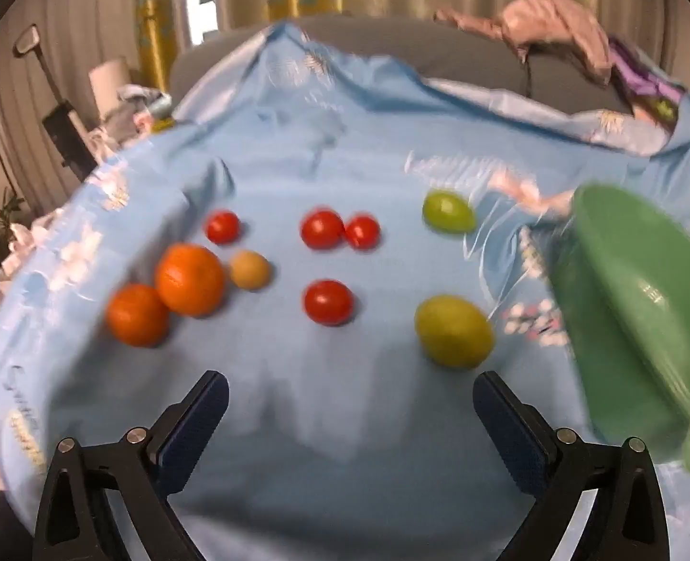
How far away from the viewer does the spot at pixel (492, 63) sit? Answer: 15.6 inches.
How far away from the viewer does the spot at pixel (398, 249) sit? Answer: 8.6 inches.
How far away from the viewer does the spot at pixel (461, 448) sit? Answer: 4.6 inches.
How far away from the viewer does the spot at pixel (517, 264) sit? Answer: 6.6 inches.
